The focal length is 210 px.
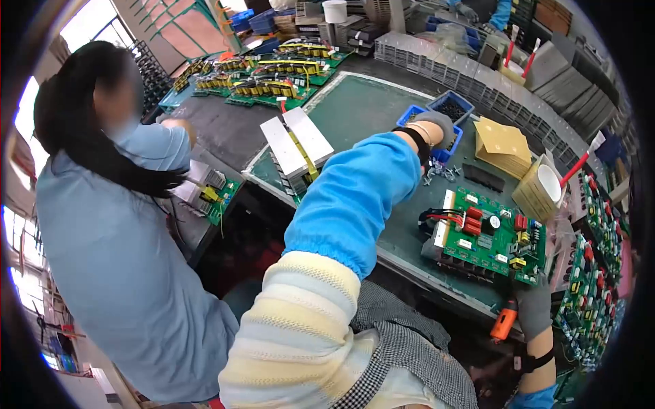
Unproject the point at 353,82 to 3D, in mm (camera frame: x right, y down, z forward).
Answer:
(91, -389, 605)

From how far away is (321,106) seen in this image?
0.575 meters

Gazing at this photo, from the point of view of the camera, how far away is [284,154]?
399mm

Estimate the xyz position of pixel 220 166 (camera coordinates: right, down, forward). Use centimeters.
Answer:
(-31.0, -10.4, 55.5)

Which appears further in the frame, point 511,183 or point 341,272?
point 511,183

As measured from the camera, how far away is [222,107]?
68.8 cm

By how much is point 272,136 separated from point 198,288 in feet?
1.157

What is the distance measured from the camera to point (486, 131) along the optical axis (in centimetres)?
37.8

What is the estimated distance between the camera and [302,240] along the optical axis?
207mm

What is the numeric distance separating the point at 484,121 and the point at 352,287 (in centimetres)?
51.3

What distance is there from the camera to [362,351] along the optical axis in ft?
0.537

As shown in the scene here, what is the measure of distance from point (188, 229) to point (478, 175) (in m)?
0.774

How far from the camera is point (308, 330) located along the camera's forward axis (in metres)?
0.137

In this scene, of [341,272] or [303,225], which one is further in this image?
[303,225]

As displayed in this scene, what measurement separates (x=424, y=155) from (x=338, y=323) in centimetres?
26.5

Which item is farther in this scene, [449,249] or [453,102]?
[453,102]

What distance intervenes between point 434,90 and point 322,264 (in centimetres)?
65.6

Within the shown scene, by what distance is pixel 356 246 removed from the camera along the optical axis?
7.91 inches

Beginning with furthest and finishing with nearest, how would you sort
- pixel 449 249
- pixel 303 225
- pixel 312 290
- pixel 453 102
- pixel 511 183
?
1. pixel 453 102
2. pixel 511 183
3. pixel 449 249
4. pixel 303 225
5. pixel 312 290

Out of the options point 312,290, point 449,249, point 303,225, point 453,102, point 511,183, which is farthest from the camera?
point 453,102

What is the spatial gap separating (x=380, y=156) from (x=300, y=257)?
0.149 metres

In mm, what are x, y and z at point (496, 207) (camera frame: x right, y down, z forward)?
(301, 11, 279)

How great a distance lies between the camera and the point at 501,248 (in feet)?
0.819
